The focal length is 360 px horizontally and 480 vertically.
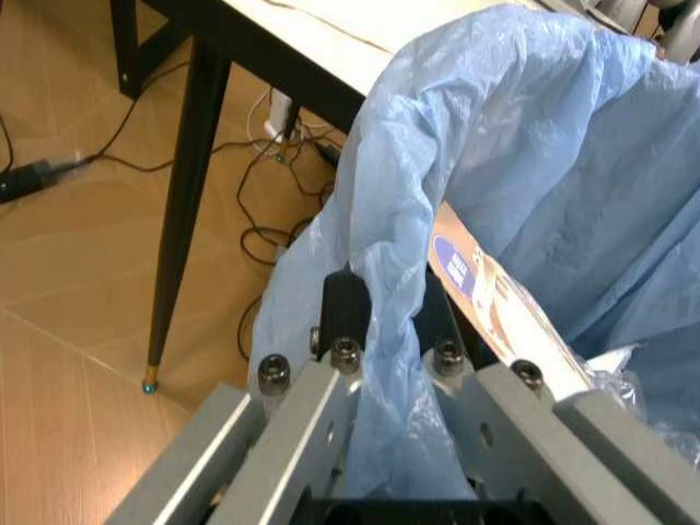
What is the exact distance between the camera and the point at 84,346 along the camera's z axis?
2.748 feet

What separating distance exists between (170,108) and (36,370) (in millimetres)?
773

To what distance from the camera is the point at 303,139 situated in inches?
57.28

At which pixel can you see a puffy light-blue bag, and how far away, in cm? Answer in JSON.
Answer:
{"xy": [547, 164], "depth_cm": 16.7}

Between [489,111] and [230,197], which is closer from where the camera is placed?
[489,111]

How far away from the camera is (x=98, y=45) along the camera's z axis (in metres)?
1.291

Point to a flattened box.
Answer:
(492,299)

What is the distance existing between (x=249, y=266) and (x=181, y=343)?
26.8cm

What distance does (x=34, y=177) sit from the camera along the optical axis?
0.957 metres

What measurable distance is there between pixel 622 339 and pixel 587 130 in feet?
0.317

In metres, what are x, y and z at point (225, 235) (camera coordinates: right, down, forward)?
(-0.385, -0.065, 1.117)

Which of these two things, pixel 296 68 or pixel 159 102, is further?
pixel 159 102

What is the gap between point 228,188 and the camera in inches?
47.46

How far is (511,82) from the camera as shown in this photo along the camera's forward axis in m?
0.137

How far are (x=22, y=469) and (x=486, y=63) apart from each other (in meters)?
0.975

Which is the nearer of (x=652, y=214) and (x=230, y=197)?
(x=652, y=214)

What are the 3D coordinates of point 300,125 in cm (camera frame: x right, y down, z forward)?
(-20.0, -43.2, 148.3)

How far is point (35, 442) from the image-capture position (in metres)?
0.728

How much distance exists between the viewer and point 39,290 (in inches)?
33.82
